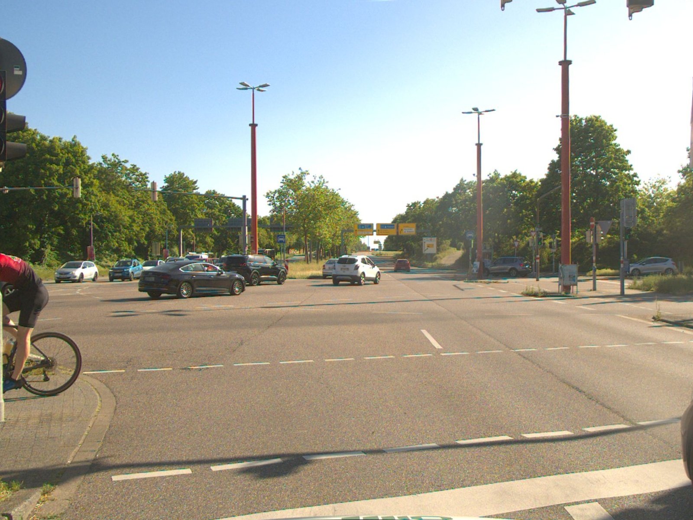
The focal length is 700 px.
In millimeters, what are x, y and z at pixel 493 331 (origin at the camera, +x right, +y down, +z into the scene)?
(3193, 1472, 15148)

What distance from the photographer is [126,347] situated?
485 inches

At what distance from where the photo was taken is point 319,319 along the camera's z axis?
1771cm

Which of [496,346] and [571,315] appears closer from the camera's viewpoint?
[496,346]

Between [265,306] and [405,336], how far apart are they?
8.94 meters

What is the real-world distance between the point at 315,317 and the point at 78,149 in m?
54.4

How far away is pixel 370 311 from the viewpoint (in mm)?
20244

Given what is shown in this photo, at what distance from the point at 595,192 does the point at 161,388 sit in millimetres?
58515

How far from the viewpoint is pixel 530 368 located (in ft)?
33.3

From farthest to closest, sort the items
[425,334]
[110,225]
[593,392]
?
[110,225] > [425,334] > [593,392]

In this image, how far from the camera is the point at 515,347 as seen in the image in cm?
1247

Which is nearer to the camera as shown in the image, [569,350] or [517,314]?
[569,350]

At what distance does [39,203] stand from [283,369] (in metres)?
58.7

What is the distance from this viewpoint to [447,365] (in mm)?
10473

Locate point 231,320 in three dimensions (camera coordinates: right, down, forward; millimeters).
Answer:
(-2872, 1425, 17486)

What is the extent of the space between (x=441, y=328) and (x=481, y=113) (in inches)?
1682

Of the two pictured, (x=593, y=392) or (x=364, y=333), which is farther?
(x=364, y=333)

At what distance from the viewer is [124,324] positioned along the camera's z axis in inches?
637

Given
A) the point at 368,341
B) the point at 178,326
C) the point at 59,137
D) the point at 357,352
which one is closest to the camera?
the point at 357,352

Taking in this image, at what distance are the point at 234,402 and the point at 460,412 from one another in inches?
97.1

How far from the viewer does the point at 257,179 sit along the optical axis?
158 feet

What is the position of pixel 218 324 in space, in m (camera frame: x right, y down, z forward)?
(-2.97, 1.43, 16.25)

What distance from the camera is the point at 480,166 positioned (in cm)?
5485
